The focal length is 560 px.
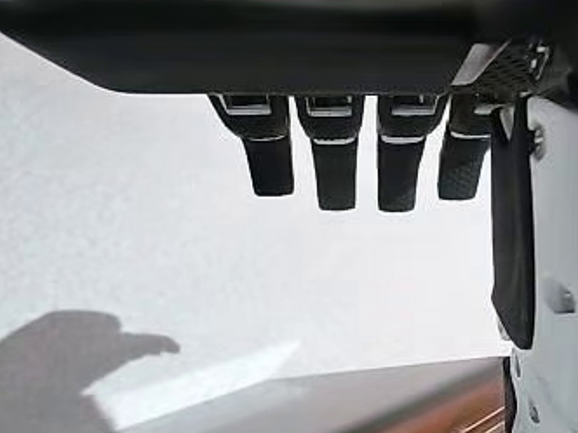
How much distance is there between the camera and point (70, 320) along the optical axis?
55.3cm

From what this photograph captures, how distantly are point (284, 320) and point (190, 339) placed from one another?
116mm

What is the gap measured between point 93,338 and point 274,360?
0.628 ft

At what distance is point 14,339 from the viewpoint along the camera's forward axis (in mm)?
525

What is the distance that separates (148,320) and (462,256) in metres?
0.50

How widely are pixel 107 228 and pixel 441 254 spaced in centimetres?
47.9

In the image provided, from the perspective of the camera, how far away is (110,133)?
65.3 cm

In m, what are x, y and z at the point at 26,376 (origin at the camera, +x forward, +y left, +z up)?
(0.518, 0.222, -0.139)

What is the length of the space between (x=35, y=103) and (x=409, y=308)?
0.51 m

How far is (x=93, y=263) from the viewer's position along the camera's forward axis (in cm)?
58.5

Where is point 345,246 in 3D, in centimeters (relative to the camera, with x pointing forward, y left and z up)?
(75.6, -7.7, -4.1)

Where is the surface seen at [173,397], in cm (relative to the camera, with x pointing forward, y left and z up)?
(57.2, 11.2, -18.0)

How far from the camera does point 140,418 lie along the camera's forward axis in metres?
0.55

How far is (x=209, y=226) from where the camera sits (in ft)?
2.18

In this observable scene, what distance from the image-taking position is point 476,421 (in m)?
0.32

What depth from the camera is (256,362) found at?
2.065 feet

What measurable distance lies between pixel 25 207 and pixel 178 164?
16.7 centimetres

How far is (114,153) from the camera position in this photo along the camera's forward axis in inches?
25.42
